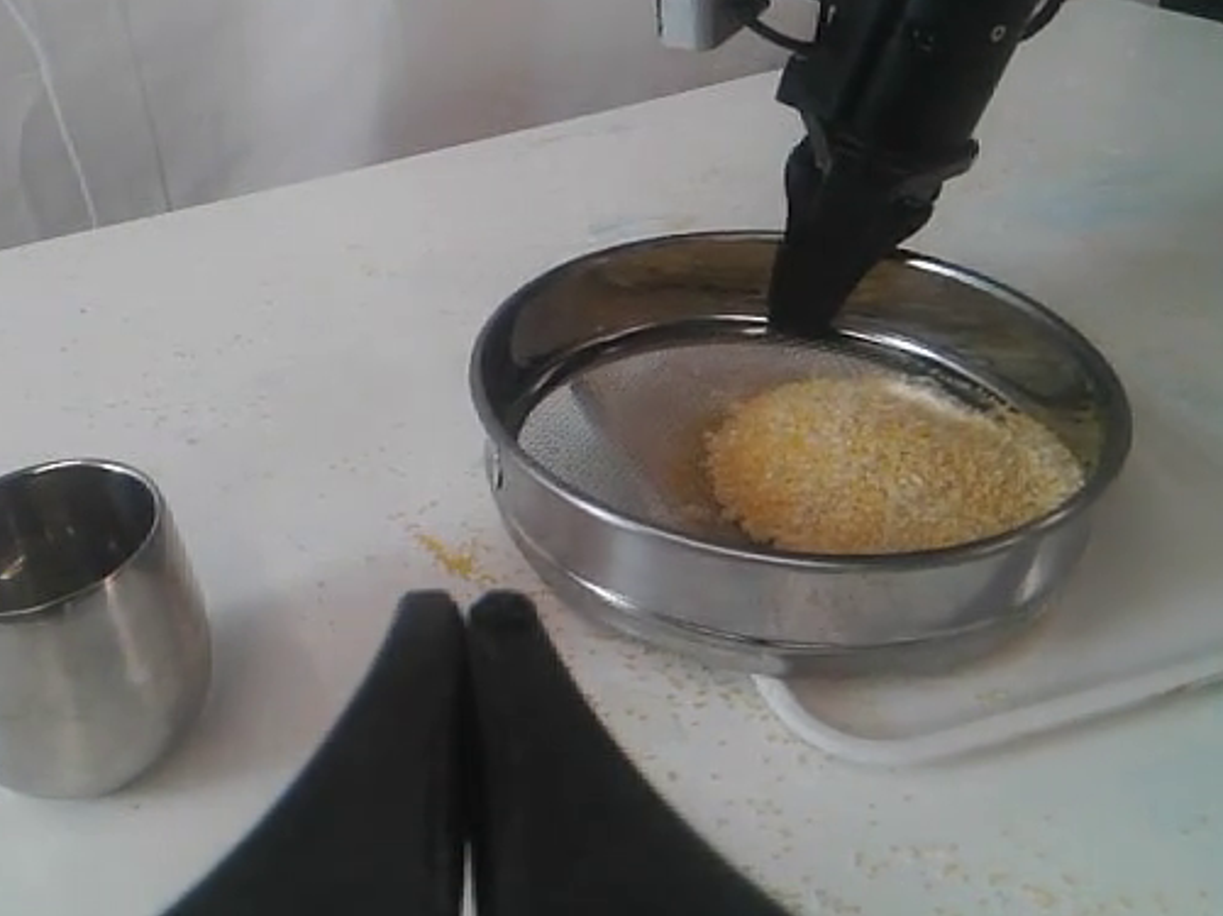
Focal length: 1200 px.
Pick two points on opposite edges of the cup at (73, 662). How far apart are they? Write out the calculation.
Real size ≈ 9.4 cm
Opposite edges: (10, 472), (116, 790)
Size in pixels = √((116 − 10)² + (790 − 472)²) = 335 px
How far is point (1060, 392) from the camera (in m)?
0.41
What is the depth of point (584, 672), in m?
0.37
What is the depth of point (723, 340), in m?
0.50
